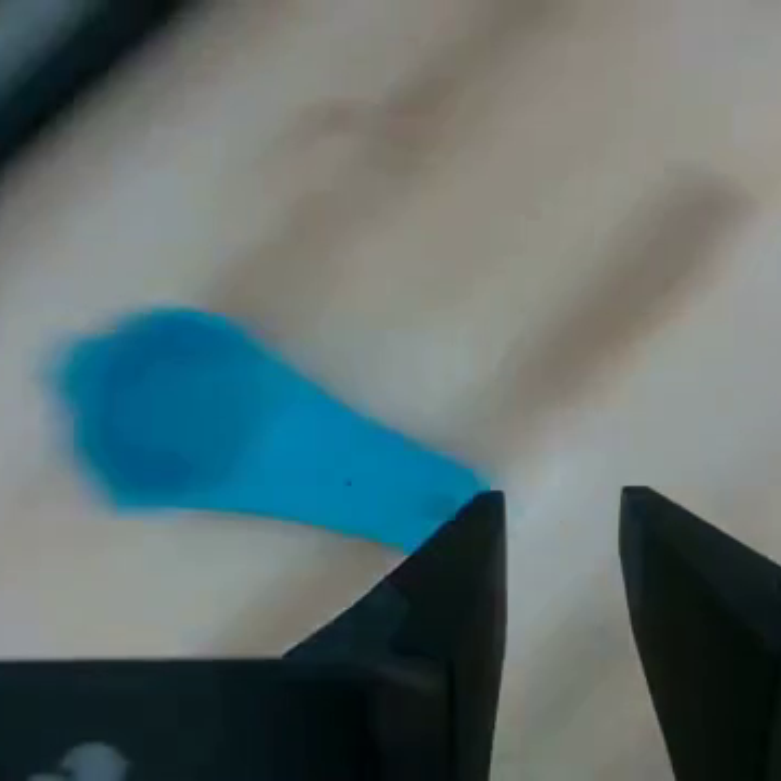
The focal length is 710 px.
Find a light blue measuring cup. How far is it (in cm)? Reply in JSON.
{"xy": [220, 434], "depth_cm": 20.7}
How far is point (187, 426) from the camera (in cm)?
20.6
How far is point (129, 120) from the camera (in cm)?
28.0
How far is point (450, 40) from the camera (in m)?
0.280
